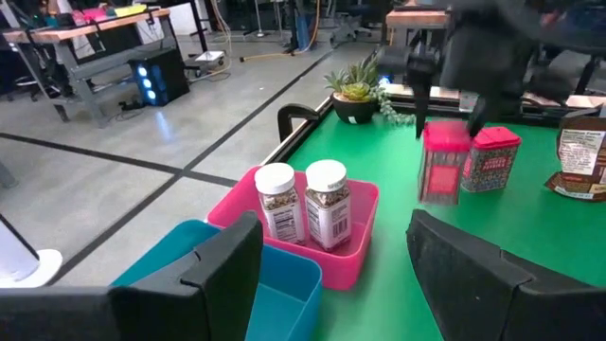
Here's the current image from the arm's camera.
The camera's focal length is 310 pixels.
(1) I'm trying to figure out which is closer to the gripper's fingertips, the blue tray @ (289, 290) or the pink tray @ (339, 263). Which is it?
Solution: pink tray
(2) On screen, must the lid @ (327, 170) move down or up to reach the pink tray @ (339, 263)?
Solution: down
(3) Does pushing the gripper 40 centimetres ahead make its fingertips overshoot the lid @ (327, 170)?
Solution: yes
